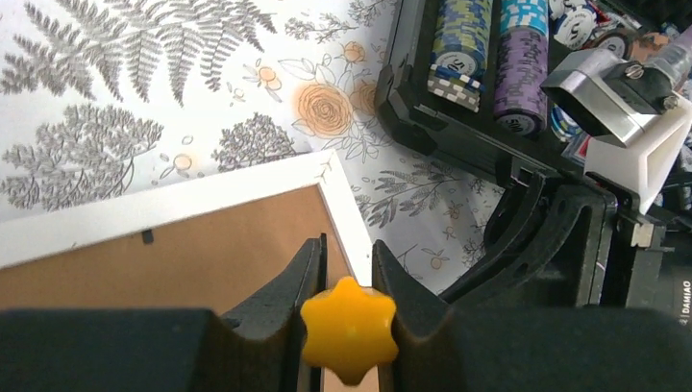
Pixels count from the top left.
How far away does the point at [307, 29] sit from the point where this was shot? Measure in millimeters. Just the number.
290
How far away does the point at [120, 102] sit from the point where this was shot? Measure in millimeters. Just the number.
224
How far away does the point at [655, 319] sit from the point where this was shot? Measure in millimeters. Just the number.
33
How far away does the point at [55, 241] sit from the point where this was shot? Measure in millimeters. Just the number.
177
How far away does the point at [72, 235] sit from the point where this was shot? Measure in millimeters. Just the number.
180
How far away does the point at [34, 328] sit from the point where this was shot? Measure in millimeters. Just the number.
34
